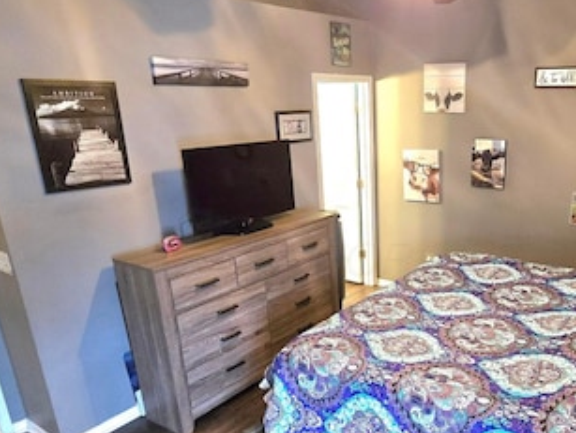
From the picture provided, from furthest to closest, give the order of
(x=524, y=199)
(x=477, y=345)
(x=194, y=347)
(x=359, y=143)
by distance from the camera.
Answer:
(x=359, y=143), (x=524, y=199), (x=194, y=347), (x=477, y=345)

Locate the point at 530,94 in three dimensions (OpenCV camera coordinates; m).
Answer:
(1.96, -0.98, 3.62)

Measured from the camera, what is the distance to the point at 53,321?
2917mm

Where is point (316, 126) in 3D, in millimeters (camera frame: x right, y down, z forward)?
(292, -732, 4152)

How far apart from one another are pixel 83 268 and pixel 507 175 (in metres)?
3.15

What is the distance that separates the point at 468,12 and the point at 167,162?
8.57 feet

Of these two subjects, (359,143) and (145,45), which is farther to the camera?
(359,143)

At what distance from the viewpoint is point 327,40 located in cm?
409

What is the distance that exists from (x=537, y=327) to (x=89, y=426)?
104 inches

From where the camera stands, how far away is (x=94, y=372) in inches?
122

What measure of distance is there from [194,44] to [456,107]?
213 cm

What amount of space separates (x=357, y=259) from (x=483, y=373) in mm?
3218

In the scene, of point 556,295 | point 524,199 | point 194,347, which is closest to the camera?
point 556,295

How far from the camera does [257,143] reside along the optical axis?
3.54 meters

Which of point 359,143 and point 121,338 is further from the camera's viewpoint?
point 359,143

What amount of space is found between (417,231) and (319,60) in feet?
5.83

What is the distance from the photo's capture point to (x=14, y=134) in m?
2.77

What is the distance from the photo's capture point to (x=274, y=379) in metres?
2.30

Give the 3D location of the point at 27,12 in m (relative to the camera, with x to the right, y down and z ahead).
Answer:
(-1.18, -0.96, 2.78)

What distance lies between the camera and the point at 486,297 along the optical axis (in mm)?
2599

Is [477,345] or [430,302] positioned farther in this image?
[430,302]

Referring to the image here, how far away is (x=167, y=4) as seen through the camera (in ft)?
10.7

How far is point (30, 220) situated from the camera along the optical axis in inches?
111
